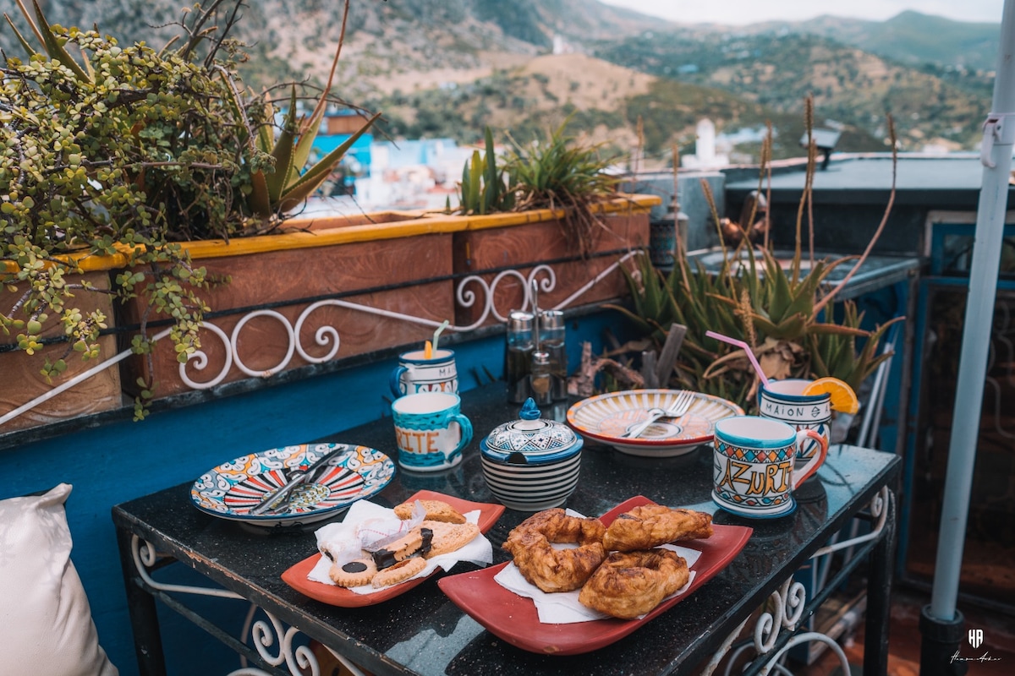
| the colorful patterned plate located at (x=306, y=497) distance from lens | 120.7 cm |
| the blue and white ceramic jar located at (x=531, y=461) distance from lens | 114.6 cm |
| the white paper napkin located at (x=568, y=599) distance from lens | 96.9 cm |
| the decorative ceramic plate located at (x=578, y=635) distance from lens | 91.8 cm |
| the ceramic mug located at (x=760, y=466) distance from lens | 113.1 cm |
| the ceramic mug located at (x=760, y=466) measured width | 11.8 cm |
